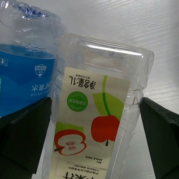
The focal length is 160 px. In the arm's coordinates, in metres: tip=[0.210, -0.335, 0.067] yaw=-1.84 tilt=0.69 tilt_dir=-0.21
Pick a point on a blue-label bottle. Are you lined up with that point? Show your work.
Blue-label bottle: pixel (15, 76)
Where the gripper would land if lowered vertically: (95, 100)
Error right in the image ~ -0.074 m
Error up in the image ~ 0.022 m
Image right, in the arm's axes = (cos(yaw), sin(yaw)) = (cos(-1.84), sin(-1.84)) = (-0.266, -0.964)
Image up, in the arm's axes = (-sin(yaw), cos(yaw)) = (0.964, -0.266)
Move = error right * image right + error up * image up = -0.074 * (-0.266, -0.964) + 0.022 * (0.964, -0.266) = (0.041, 0.065) m
New position = tip + move = (0.210, -0.335) + (0.041, 0.065) = (0.251, -0.270) m
Distance to move = sqrt(0.041**2 + 0.065**2) = 0.077 m
Lined up (within 0.02 m)? 0.077 >= 0.02, so no
